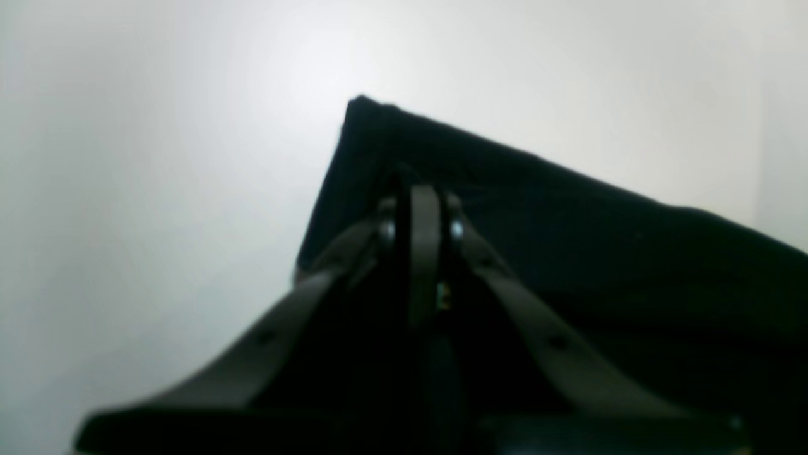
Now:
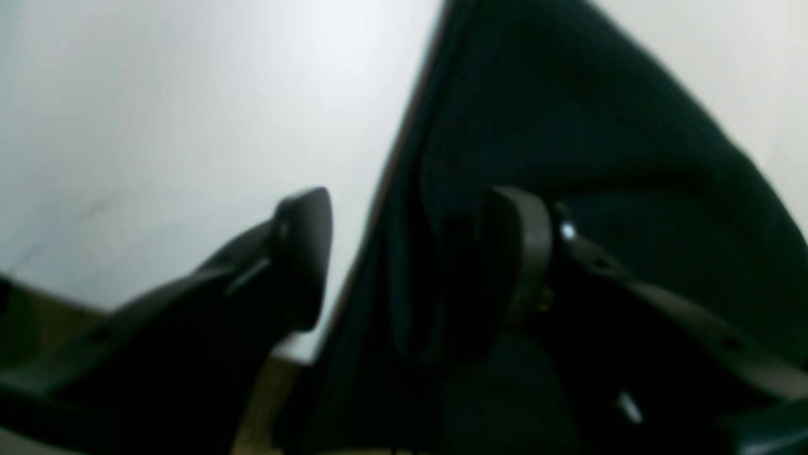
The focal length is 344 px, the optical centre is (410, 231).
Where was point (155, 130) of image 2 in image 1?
out of view
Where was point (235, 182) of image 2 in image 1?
out of view
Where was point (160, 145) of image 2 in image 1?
out of view
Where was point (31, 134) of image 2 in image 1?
out of view
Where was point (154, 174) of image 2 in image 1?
out of view
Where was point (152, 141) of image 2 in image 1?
out of view
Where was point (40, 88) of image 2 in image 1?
out of view
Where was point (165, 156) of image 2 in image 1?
out of view
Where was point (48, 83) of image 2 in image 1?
out of view
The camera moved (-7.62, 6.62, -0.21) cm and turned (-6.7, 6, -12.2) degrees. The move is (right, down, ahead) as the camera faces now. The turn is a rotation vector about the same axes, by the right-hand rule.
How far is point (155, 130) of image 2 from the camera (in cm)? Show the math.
In image 1: out of view, so can't triangulate
Estimated depth ≈ 10.1 cm
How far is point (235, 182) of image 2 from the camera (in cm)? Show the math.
In image 1: out of view, so can't triangulate
Estimated depth ≈ 11.0 cm
